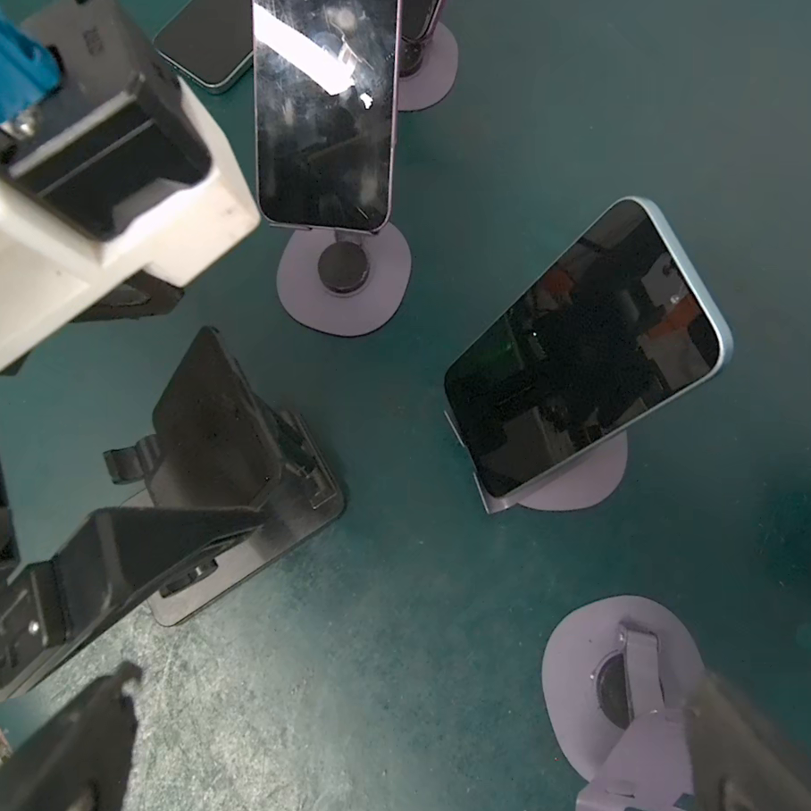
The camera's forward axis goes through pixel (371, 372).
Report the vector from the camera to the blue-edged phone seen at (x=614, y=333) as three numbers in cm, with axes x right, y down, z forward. (7.9, -1.1, 23.6)
